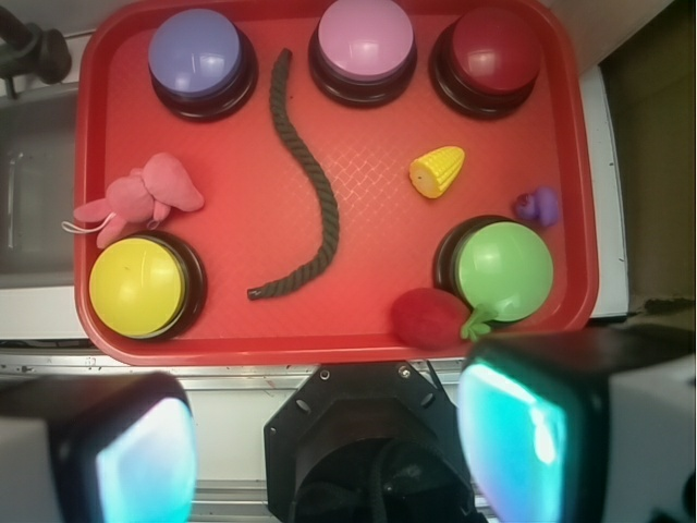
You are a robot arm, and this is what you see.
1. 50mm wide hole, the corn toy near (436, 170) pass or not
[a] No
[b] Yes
b
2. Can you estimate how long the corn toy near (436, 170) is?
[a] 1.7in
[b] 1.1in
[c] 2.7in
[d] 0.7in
a
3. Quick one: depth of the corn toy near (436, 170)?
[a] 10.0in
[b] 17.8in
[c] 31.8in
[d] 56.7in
a
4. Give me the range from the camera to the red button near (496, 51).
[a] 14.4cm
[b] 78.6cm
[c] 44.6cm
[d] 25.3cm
d
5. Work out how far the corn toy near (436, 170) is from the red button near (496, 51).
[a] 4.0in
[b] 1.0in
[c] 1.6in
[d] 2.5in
a
